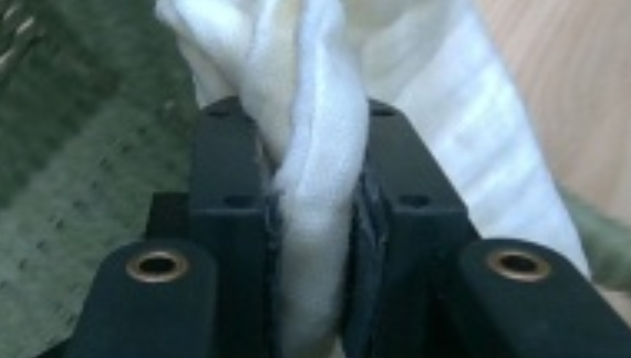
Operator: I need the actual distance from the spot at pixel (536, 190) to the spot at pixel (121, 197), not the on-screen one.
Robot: Around 16.6 cm
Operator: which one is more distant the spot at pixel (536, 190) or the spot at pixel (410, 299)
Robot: The spot at pixel (536, 190)
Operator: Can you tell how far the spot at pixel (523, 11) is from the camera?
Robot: Around 30.5 cm
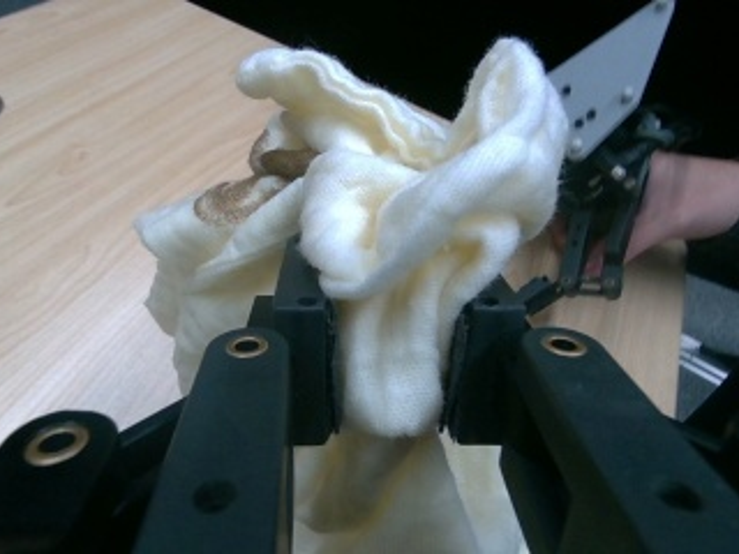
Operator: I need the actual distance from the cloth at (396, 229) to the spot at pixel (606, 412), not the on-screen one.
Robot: Around 4.2 cm
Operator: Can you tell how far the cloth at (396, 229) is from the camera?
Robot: Around 8.6 cm
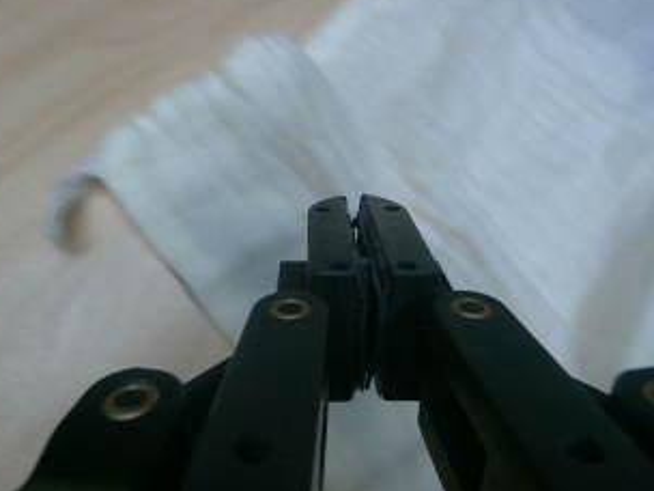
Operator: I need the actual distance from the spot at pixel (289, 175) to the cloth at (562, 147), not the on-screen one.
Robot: Around 9.0 cm
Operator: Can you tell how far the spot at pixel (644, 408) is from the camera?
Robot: Around 5.8 cm
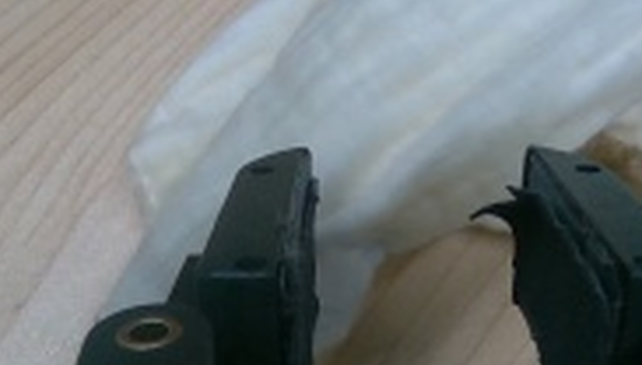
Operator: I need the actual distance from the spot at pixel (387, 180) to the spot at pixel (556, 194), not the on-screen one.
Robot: Around 2.2 cm
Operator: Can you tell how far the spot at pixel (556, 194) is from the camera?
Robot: Around 8.9 cm
